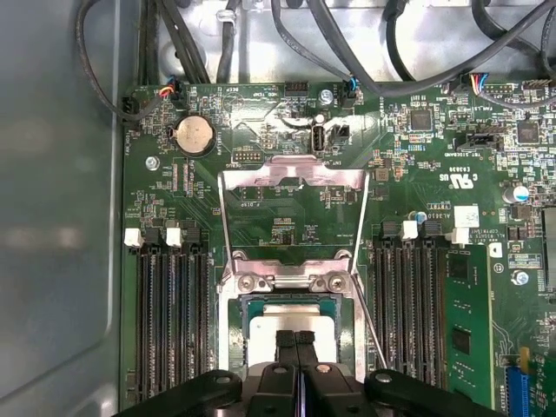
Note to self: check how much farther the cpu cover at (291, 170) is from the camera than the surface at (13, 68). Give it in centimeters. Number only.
6.2
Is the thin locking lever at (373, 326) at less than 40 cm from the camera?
Yep
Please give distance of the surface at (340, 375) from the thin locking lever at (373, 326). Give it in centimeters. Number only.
7.7
